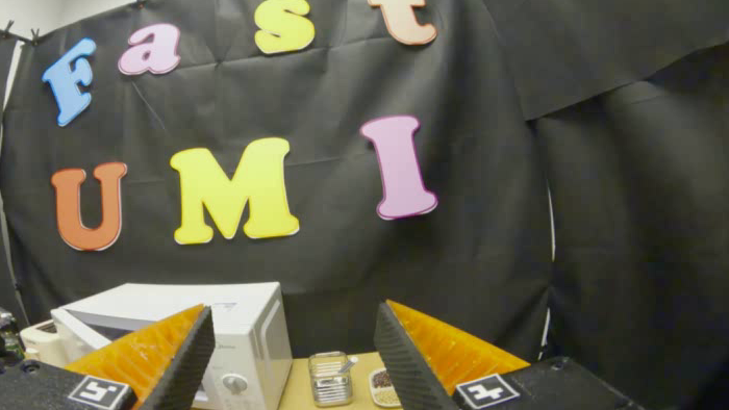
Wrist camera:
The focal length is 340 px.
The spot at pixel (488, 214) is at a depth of 91.7 centimetres.
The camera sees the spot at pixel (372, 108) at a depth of 91.0 centimetres.
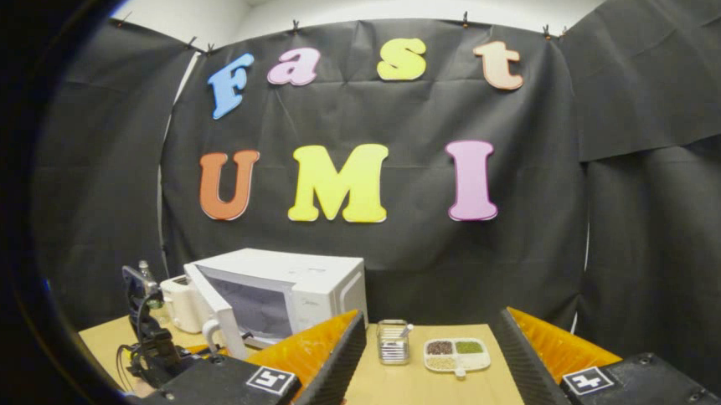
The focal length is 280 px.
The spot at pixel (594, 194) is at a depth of 66.8 centimetres.
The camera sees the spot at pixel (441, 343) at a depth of 61.4 centimetres.
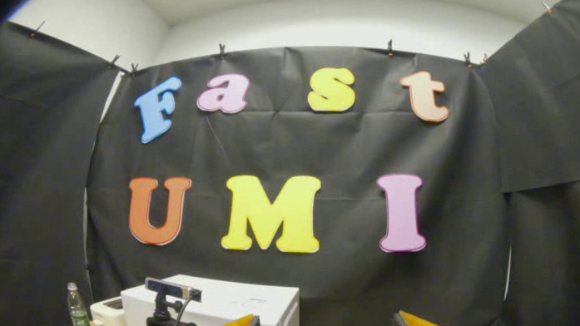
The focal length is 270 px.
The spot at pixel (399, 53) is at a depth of 112.4 centimetres.
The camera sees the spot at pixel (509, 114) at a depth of 79.8 centimetres.
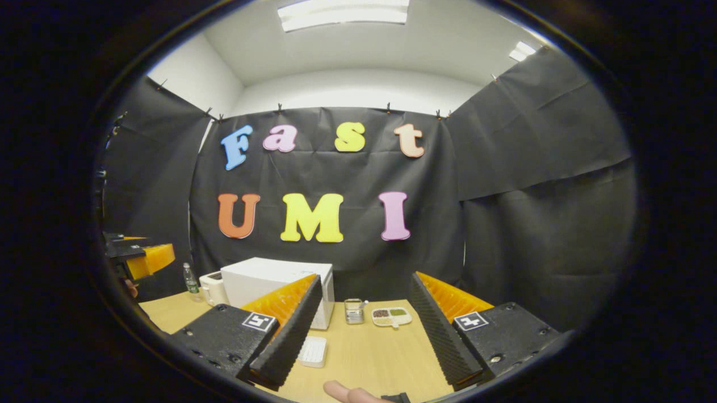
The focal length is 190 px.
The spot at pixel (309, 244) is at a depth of 97.2 centimetres.
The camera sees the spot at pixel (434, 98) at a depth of 136.0 centimetres.
